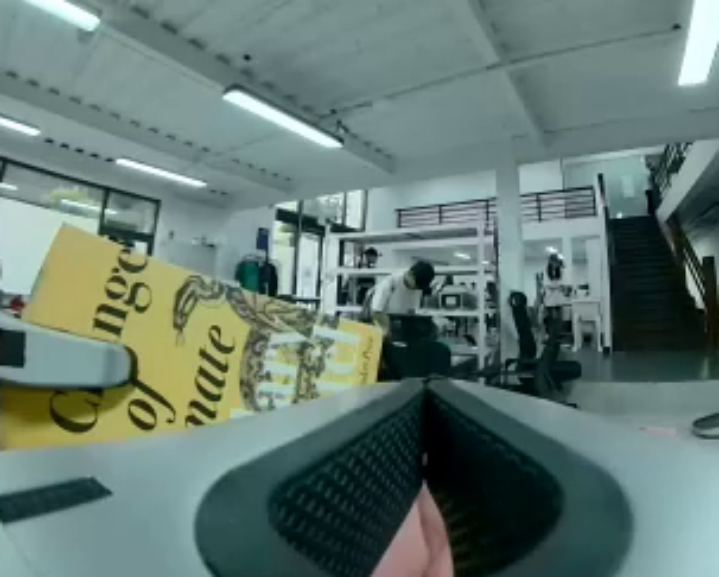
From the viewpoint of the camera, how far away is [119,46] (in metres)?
2.124

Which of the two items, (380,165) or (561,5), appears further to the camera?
(380,165)

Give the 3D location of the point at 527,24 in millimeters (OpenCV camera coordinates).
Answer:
(1011, -1609, 1646)

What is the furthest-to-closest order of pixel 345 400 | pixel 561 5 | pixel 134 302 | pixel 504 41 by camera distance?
pixel 504 41 > pixel 561 5 > pixel 134 302 > pixel 345 400

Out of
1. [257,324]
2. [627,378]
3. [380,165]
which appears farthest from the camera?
[380,165]

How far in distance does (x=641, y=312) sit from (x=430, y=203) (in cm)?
332.8

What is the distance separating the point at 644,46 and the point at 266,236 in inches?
210.74

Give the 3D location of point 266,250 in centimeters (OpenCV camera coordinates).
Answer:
(-145.4, -56.1, 565.4)

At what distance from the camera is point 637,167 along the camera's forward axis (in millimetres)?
4203

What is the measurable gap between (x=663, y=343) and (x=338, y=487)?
532.1 cm

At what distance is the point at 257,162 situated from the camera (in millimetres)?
4391

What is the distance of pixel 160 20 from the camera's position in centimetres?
189.4

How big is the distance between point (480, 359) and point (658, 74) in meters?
2.827

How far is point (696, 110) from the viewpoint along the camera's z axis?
211.0 centimetres

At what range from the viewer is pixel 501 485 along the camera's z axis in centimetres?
7.7

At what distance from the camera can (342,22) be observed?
6.101 feet

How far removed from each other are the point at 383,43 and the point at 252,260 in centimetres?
431.7

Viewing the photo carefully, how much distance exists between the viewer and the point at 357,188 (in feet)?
14.632

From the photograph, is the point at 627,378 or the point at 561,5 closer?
the point at 561,5

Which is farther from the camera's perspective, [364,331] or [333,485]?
[364,331]

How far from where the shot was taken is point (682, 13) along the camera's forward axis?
117.6 cm

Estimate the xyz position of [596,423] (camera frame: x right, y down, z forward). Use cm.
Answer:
(5.4, 3.5, 7.4)

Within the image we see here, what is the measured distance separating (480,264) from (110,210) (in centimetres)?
519.6
